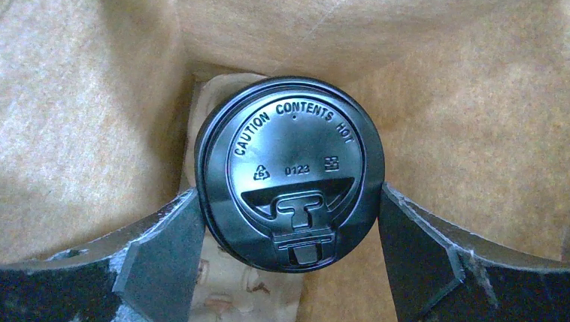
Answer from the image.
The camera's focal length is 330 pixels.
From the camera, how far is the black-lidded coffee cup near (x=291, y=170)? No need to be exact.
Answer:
5 inches
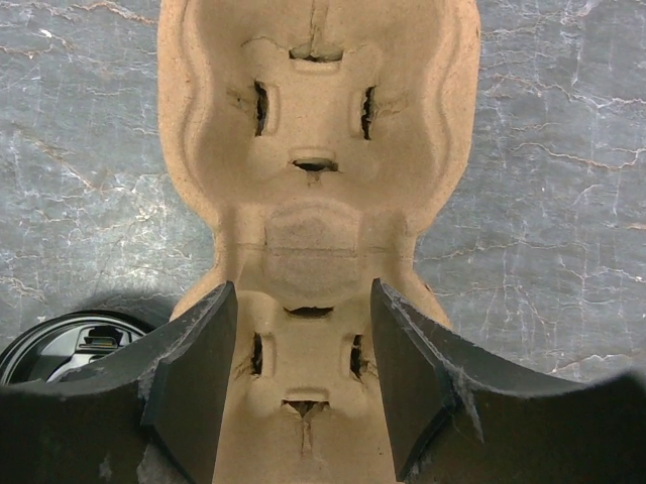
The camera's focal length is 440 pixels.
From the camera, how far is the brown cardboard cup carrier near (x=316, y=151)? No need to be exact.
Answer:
7 inches
